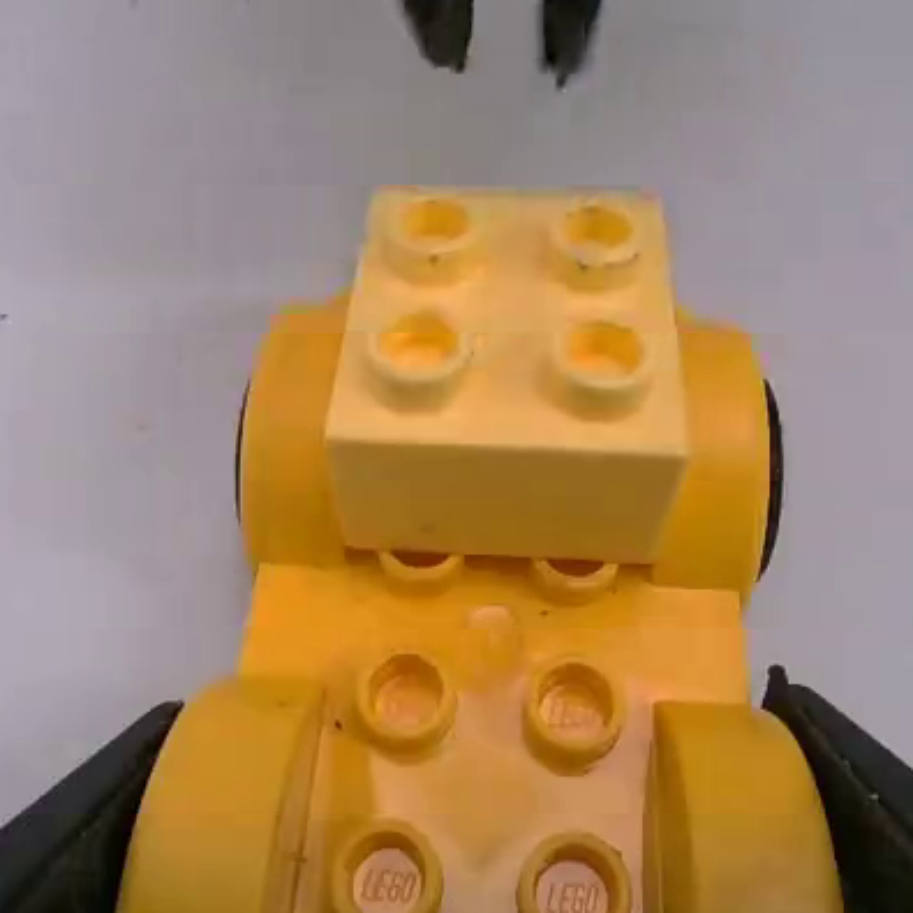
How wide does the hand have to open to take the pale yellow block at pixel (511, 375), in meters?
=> 0.032 m
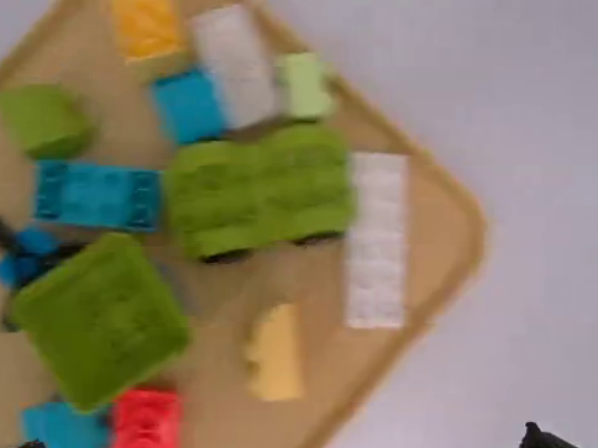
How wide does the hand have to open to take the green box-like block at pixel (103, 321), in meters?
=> 0.067 m
